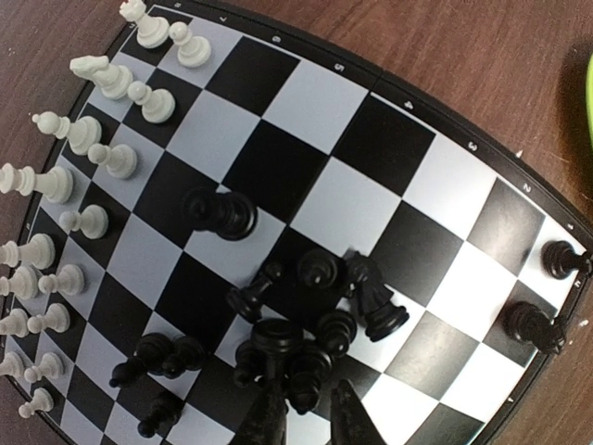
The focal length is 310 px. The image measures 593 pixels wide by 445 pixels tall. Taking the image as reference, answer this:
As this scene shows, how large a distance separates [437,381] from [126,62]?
0.21 m

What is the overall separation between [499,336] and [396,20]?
0.525 ft

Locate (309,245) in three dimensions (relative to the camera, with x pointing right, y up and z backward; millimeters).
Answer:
(2, -5, -119)

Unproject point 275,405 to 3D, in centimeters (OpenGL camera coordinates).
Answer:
(-0.8, -4.7, -7.6)

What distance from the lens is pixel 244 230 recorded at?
0.11 meters

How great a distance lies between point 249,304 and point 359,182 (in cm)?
6.1

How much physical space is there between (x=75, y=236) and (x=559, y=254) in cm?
22.5

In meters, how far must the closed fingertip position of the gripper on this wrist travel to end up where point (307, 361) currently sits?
0.02

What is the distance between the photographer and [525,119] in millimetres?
127

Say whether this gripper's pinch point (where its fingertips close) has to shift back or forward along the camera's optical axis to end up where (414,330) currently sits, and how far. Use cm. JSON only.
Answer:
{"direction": "forward", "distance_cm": 2.2}

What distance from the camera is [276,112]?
0.394 ft

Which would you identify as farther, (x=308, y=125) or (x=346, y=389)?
(x=308, y=125)

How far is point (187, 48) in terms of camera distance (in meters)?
0.11

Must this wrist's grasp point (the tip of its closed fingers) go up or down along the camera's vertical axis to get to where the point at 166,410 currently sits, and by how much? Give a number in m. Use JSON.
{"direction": "down", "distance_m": 0.028}

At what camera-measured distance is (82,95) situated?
12.9cm

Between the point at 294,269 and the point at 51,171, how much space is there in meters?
0.13

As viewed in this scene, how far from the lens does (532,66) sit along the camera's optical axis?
126 millimetres

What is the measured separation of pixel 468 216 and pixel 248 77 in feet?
0.35

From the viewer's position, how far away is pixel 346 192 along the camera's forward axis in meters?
0.12

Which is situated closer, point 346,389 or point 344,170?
point 346,389

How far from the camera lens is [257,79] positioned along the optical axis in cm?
12.1

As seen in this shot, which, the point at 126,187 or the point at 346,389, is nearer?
the point at 346,389

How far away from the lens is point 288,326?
4.37 inches

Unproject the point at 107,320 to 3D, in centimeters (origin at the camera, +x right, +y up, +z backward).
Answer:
(-9.5, -4.3, -12.6)

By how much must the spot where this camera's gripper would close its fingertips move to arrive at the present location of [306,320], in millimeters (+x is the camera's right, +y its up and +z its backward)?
(-1, 19, -25)
